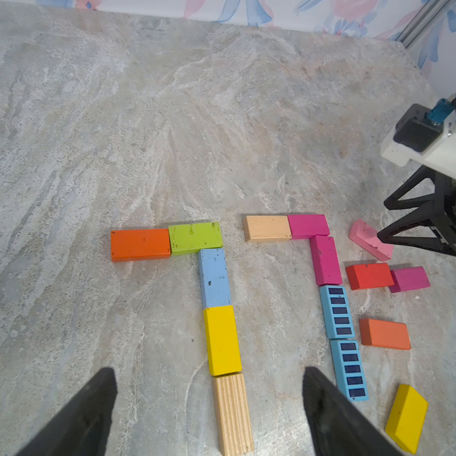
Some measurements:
Measured in the wrist cam image, the yellow block at (x=407, y=417)'s vertical distance from the end effector's aim line is 21 centimeters down.
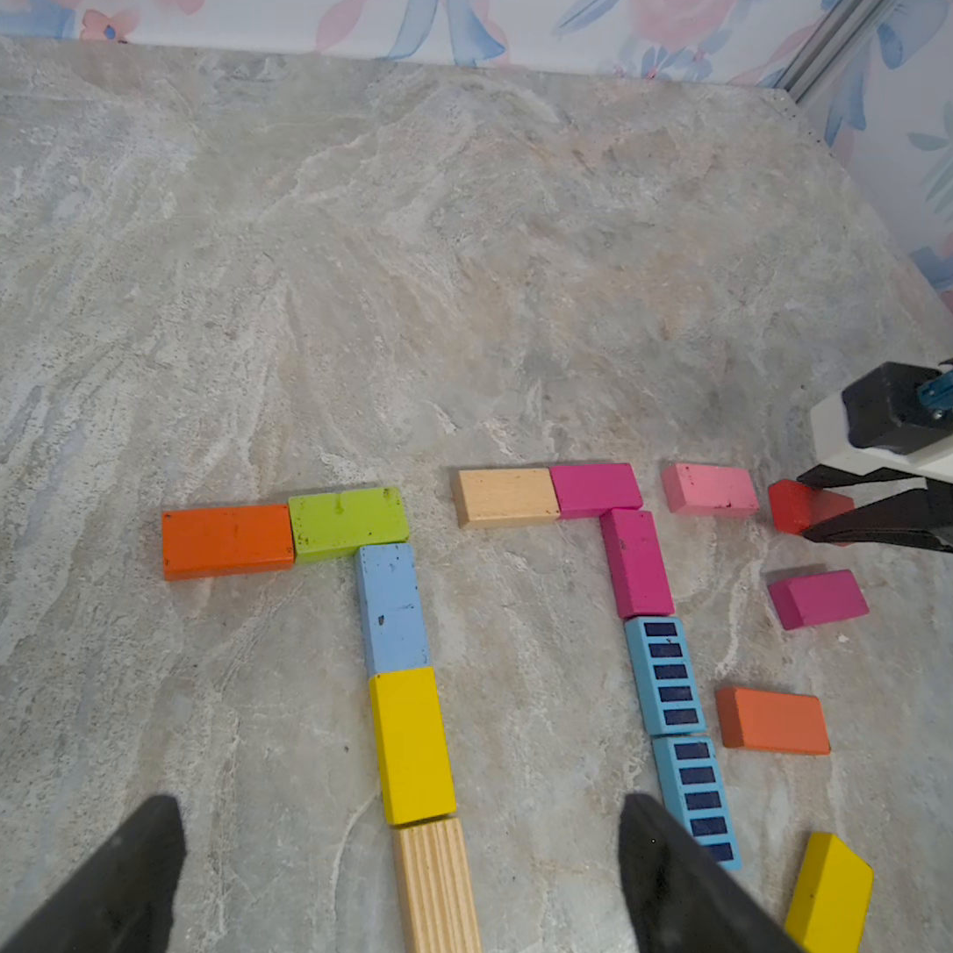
Measured in the wrist cam image, the yellow block at (x=834, y=884)'s vertical distance from the end effector's aim line is 22 centimeters down.
